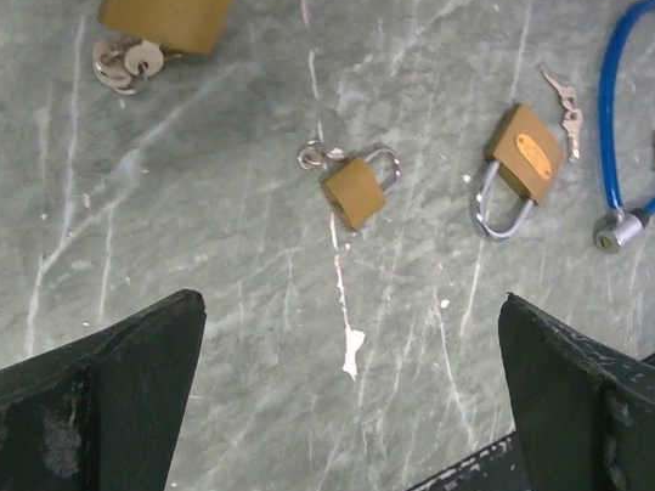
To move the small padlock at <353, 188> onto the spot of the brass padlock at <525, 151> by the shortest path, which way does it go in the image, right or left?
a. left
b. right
b
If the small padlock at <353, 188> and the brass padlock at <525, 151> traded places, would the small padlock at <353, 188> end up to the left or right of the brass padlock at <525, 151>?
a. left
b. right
b
